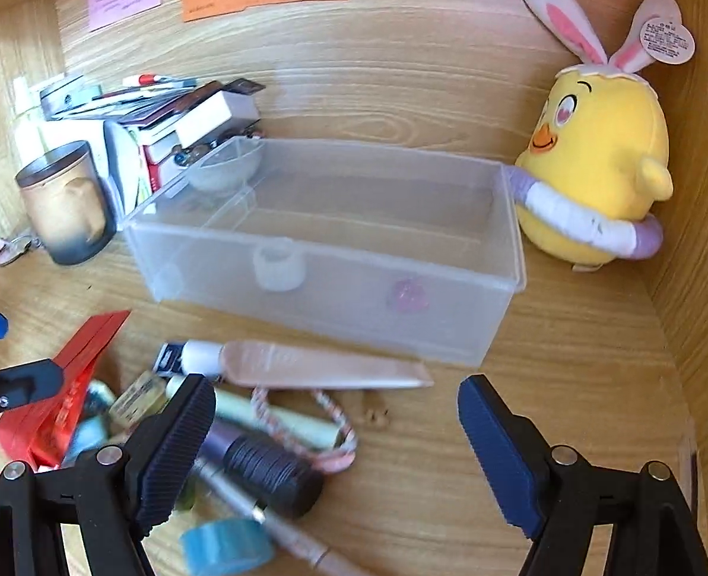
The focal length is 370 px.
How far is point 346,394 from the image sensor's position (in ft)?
0.68

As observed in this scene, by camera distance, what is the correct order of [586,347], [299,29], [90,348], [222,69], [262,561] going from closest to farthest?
[262,561] → [90,348] → [586,347] → [299,29] → [222,69]

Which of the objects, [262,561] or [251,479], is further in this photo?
[251,479]

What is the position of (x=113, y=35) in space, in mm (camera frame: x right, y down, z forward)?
(-331, -356, 339)

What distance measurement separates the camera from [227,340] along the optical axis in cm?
23.9

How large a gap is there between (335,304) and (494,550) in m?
0.16

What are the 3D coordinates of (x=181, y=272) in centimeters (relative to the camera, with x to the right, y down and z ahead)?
(-12.0, -1.1, 23.6)

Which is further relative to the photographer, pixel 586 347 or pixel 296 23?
pixel 296 23

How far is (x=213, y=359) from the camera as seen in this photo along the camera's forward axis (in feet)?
0.65

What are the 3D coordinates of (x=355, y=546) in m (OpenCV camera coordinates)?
(0.002, 0.121, 0.141)

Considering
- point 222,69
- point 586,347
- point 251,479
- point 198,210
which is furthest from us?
point 222,69

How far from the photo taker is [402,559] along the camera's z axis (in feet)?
0.44

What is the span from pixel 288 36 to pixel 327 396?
363 mm

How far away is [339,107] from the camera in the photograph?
375 mm

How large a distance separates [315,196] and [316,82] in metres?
0.14

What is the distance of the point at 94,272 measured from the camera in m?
0.30

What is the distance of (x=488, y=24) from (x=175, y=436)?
1.310 ft

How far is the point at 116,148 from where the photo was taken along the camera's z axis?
0.30 meters

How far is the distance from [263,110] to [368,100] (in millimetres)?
128

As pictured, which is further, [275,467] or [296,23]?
[296,23]

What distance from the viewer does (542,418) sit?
0.19 meters

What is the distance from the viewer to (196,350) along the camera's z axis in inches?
7.81

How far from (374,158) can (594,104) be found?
0.19 metres
